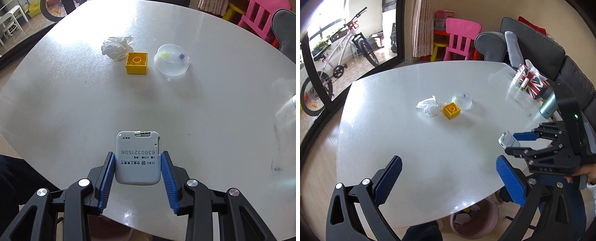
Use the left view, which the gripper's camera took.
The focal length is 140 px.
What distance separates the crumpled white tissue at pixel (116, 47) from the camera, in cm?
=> Estimated at 21.0 cm.
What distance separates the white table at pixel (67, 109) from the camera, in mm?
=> It's about 203 mm away.
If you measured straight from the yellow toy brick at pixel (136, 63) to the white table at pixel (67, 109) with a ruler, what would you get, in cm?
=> About 13.3 cm apart.
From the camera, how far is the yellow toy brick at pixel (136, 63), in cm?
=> About 21.1 cm.
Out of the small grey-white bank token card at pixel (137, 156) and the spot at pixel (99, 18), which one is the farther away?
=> My answer is the spot at pixel (99, 18).
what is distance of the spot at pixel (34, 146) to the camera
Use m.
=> I'd say 0.179 m.
